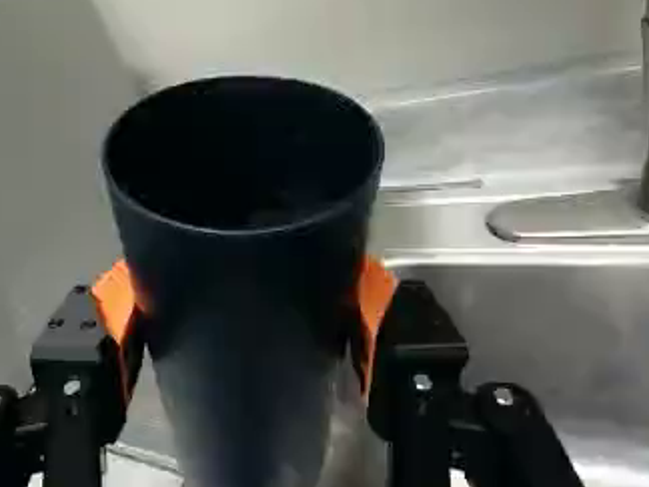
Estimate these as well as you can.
Question: Distance of the spot at pixel x=105, y=295 from the lens? Tell me briefly.
Answer: The spot at pixel x=105, y=295 sits about 15.0 centimeters away.

Question: Is the spot at pixel x=635, y=379 in excess of 23 centimeters from the lens?
Answer: yes

Question: How far apart, point to point, are the spot at pixel x=105, y=295 and the spot at pixel x=635, y=379? Tell me briefly.
Answer: Close to 44.4 centimeters.

Question: Compute the norm of the vector from the spot at pixel x=363, y=19 to the spot at pixel x=613, y=195. Tell me briefly.
Answer: approx 26.7 centimeters

Question: What's the z-distance of the spot at pixel x=621, y=353 from the camera? Tell me briefly.
Answer: 43.7 centimeters or so.

Question: Check whether the distance from the camera to the spot at pixel x=613, y=195 is below 75 centimeters.
Answer: yes

Question: How far does the camera sit from the spot at pixel x=363, y=19? Tell me briefly.
Answer: Estimated at 46.3 centimeters.

Question: Check which of the spot at pixel x=357, y=63 and the spot at pixel x=531, y=263 is farther from the camera. Tell me briefly.
Answer: The spot at pixel x=357, y=63, by depth.

